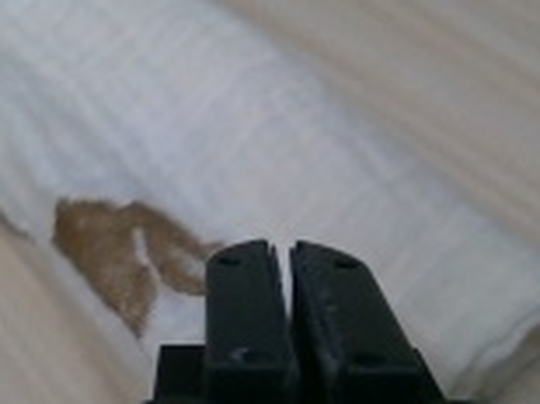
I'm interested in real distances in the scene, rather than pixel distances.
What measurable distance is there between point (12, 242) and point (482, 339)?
0.338 ft

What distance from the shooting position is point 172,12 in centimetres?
19.1

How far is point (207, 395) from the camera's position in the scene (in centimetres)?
7.4

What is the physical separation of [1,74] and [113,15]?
0.106 ft

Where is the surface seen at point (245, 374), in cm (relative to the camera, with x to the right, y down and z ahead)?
(-0.2, 1.7, 7.4)

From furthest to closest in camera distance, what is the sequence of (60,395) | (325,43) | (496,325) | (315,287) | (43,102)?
(325,43)
(43,102)
(60,395)
(496,325)
(315,287)

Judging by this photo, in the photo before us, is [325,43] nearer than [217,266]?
No

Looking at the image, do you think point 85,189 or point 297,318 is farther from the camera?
point 85,189

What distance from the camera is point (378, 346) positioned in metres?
0.077

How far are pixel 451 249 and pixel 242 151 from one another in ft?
0.170

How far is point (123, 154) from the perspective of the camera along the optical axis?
167 mm

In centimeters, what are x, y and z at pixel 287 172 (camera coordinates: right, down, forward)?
(0.3, -0.6, 16.2)

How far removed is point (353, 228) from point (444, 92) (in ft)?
0.191

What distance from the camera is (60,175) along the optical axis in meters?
0.160

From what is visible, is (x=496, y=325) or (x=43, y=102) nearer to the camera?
(x=496, y=325)

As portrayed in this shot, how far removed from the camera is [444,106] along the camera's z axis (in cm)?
18.6

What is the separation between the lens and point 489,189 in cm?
17.1

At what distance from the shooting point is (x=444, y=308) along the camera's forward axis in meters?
0.124

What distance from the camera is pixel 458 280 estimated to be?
12.8 centimetres

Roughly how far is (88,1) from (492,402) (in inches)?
5.44

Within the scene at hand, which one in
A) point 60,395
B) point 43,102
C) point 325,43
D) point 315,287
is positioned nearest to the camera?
point 315,287

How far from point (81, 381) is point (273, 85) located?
7.8cm

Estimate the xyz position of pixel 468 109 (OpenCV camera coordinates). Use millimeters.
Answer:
(46, -21, 185)
